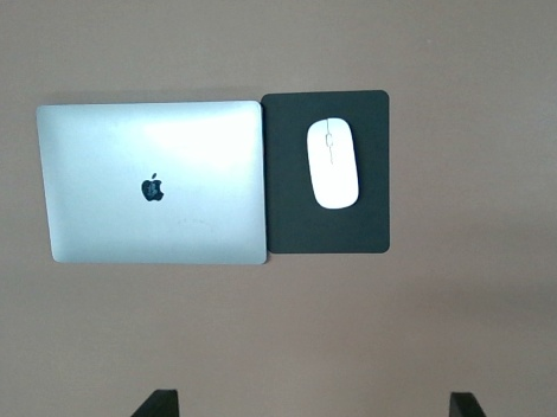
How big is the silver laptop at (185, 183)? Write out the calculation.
Real size ≈ 30.4 cm
Edges: (44, 187), (263, 182)
Size in pixels = sqrt((263 - 44)^2 + (187 - 182)^2) = 219 px
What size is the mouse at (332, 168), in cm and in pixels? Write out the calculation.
Real size ≈ 11.2 cm
Edges: (326, 119), (338, 208)
Size in pixels = sqrt((338 - 326)^2 + (208 - 119)^2) = 90 px
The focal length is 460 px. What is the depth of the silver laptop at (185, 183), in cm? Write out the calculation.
Distance from the camera = focal length * real size / size in pixels = 460 * 30.4 / 219 = 63.9 cm
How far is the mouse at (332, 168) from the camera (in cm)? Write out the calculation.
Distance from the camera = focal length * real size / size in pixels = 460 * 11.2 / 90 = 57.2 cm
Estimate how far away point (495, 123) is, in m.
0.576
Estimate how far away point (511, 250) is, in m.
0.602
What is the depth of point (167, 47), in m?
0.585
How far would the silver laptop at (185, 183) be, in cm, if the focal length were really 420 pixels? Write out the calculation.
Distance from the camera = focal length * real size / size in pixels = 420 * 30.4 / 219 = 58.3 cm
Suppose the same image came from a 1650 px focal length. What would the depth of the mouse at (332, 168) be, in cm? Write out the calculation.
Distance from the camera = focal length * real size / size in pixels = 1650 * 11.2 / 90 = 205.3 cm
